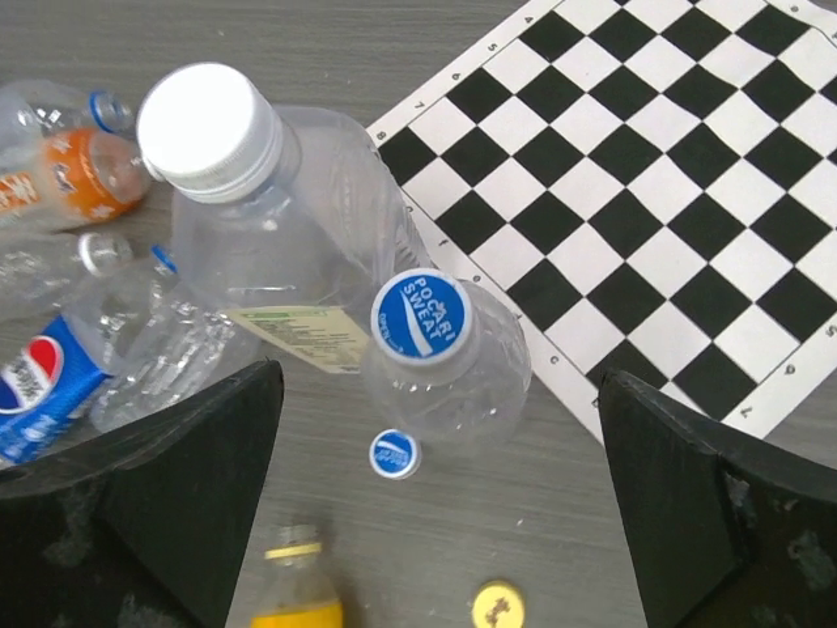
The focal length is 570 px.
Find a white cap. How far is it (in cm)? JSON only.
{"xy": [207, 131], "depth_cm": 16.6}
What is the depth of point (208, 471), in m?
0.108
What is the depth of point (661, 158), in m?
0.389
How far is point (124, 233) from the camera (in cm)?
42.7
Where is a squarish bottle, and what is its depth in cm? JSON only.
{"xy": [284, 250], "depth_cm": 19.8}
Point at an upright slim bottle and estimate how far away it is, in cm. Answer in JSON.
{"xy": [481, 382], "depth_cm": 19.4}
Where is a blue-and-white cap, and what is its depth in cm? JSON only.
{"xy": [420, 315], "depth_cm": 15.8}
